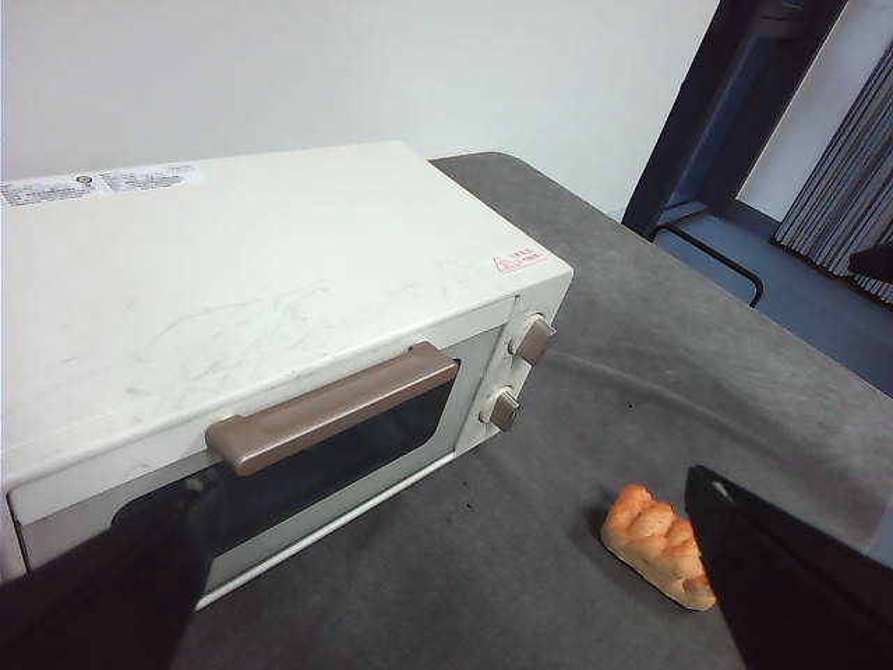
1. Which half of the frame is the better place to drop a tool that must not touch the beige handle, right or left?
right
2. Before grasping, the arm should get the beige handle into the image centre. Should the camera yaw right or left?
left
